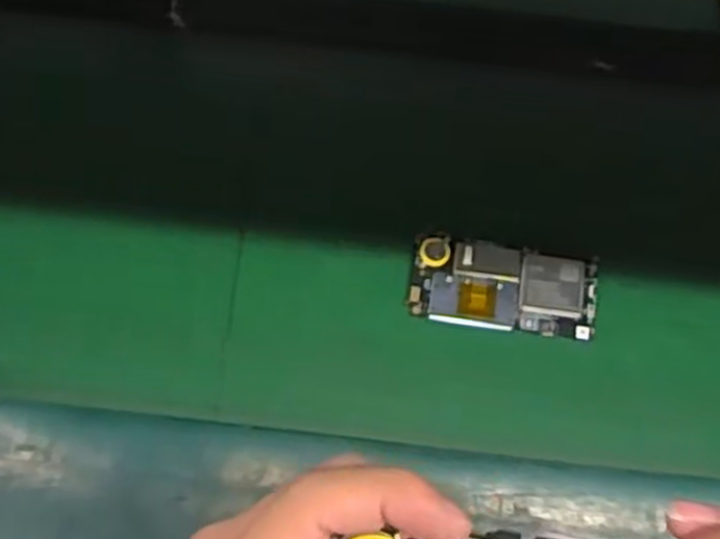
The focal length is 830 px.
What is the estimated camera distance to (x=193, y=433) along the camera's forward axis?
51.1 centimetres

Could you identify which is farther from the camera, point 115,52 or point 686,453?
point 115,52

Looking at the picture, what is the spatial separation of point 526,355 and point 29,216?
1.165 ft

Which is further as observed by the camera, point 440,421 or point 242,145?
point 242,145

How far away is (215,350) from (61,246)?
0.134m

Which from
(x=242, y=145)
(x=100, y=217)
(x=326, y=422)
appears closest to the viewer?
(x=326, y=422)

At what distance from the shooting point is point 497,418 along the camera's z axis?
534 mm

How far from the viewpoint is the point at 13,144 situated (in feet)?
1.944

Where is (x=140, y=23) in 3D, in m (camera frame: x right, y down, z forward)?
(-0.165, -0.180, 0.636)

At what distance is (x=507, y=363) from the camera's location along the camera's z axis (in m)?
0.546

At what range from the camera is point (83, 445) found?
50.1 centimetres

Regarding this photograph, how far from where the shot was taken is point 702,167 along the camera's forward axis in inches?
25.07

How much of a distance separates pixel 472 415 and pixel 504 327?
0.065m

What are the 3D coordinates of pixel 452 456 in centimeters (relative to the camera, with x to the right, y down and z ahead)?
(5.9, 12.1, 52.1)

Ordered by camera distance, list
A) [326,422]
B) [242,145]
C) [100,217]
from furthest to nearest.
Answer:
[242,145] > [100,217] > [326,422]

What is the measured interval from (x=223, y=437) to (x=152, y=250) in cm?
14.9

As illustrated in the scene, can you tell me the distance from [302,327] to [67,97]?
0.811ft

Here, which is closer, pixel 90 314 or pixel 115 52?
pixel 90 314

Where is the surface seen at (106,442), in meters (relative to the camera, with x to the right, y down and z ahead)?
(-0.160, 0.110, 0.504)

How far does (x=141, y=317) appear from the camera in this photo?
1.797 ft

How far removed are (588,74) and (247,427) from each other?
1.228 ft

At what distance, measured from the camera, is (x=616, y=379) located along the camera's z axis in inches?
21.64

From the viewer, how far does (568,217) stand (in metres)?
0.670
